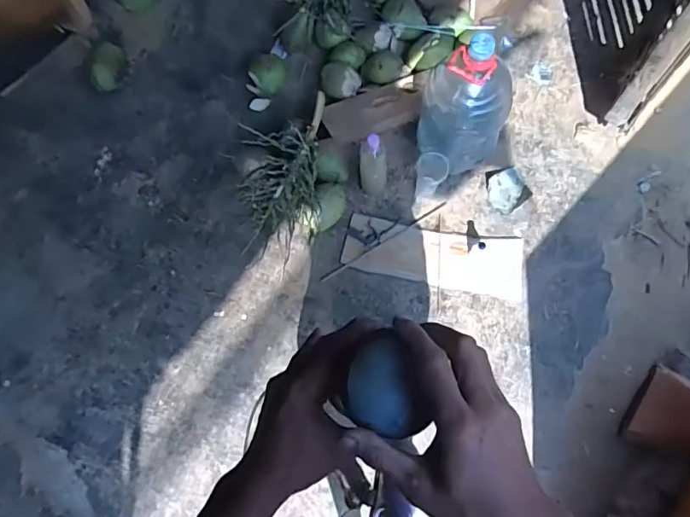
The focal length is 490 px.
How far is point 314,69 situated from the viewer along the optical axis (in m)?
1.542

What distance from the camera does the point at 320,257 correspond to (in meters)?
1.414

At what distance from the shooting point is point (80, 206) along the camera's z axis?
149.3cm

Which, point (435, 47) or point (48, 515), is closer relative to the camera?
point (48, 515)

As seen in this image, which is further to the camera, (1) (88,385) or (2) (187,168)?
(2) (187,168)

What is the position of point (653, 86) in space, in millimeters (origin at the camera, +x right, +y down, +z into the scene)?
(802, -447, 1215)

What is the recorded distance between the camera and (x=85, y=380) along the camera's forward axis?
1.369 meters

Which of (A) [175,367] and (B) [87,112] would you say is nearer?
(A) [175,367]

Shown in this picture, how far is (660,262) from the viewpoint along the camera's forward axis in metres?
1.410

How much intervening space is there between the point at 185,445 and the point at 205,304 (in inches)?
14.86

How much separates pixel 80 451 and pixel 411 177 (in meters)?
1.178

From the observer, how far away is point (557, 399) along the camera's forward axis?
1.294 m

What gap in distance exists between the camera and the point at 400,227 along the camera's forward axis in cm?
142.5

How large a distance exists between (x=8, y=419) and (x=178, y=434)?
44.8cm

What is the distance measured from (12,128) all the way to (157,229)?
54.9 centimetres

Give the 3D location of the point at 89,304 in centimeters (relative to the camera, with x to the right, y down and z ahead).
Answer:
(-71.4, 13.0, 141.5)

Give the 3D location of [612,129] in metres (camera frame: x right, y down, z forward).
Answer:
(0.833, -0.403, 1.463)

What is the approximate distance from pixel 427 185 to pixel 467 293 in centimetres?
33.5

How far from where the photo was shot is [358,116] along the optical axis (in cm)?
150.8

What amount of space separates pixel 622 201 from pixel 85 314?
1596 mm

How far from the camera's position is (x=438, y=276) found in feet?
4.545
